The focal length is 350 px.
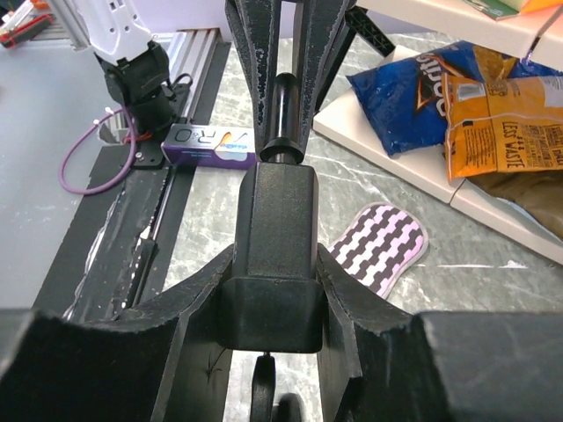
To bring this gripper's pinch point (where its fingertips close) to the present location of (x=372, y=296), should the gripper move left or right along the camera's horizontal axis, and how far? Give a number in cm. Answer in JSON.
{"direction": "right", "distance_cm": 2.7}

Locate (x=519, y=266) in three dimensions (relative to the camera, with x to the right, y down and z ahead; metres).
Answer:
(0.270, 0.067, 0.399)

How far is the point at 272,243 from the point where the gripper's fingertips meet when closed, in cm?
6.2

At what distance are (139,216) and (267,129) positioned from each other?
0.41 meters

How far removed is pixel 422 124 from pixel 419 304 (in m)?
0.24

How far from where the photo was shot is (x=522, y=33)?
0.27 meters

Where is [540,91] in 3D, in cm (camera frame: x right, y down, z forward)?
(32.2, -14.9, 43.6)

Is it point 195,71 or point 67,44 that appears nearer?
point 195,71

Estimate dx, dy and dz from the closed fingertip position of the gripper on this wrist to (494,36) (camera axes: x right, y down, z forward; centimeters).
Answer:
(17.4, -15.9, 13.0)

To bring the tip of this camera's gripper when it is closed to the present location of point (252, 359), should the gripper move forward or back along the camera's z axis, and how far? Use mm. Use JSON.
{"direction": "forward", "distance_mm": 219}

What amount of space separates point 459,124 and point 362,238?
197mm

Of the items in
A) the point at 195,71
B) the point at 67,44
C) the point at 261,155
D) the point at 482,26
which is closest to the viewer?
the point at 261,155

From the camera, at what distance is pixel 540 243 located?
0.39 meters

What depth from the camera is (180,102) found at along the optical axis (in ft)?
1.99

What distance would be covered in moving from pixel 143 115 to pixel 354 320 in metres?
0.55

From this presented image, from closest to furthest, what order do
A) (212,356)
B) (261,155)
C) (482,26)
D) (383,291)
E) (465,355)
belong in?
(465,355) → (212,356) → (261,155) → (482,26) → (383,291)

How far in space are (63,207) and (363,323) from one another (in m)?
0.55

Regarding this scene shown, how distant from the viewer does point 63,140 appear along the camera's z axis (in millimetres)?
585

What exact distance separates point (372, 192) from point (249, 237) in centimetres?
40.8

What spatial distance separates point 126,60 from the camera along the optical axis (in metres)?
0.45

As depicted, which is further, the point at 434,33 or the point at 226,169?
the point at 434,33

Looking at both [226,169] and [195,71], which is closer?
[226,169]

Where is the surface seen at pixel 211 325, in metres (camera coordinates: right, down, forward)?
(-0.021, 0.032, 0.094)

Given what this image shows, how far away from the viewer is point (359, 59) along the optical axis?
0.65 metres

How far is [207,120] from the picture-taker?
0.59m

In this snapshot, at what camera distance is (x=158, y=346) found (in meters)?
0.06

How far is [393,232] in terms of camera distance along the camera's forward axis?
1.368 feet
